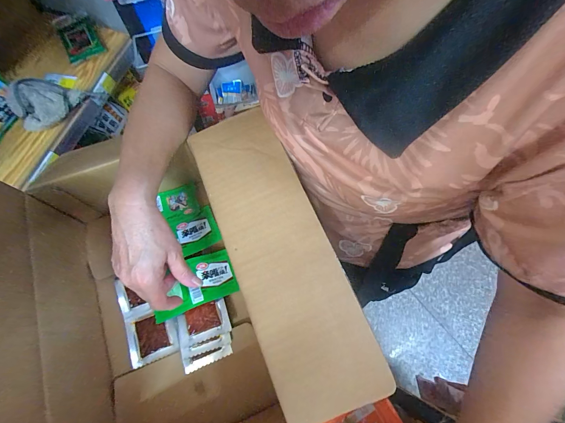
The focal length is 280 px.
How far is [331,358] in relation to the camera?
274 millimetres

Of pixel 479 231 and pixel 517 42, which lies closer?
pixel 517 42

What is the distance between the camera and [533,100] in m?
0.153

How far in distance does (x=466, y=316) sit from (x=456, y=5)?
0.964m

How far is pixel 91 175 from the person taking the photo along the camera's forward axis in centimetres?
43.8

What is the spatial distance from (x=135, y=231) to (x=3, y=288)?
0.444ft

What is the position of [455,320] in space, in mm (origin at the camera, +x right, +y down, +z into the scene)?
(522, 330, 874)

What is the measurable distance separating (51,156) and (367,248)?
67.5cm

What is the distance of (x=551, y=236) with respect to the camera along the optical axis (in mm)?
202

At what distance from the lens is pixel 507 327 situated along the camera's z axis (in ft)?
0.938

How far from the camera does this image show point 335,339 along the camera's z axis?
27.8 centimetres

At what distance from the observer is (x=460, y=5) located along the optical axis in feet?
0.497

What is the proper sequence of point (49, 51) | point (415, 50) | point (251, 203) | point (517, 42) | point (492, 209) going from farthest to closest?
point (49, 51)
point (251, 203)
point (492, 209)
point (415, 50)
point (517, 42)

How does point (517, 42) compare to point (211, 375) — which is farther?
point (211, 375)

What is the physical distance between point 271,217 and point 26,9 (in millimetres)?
991

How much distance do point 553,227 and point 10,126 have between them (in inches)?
35.98

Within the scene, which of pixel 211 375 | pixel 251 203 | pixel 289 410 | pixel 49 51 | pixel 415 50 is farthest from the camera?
pixel 49 51

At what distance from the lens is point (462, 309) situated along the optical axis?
2.906 feet

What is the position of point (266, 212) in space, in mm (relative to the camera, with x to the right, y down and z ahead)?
(-19, 1, 326)

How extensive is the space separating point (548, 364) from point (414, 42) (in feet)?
0.966

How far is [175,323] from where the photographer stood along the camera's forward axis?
0.396 m

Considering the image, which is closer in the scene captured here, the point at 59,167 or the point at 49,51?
the point at 59,167

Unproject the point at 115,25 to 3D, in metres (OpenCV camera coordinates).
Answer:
(-0.445, -0.495, 0.737)
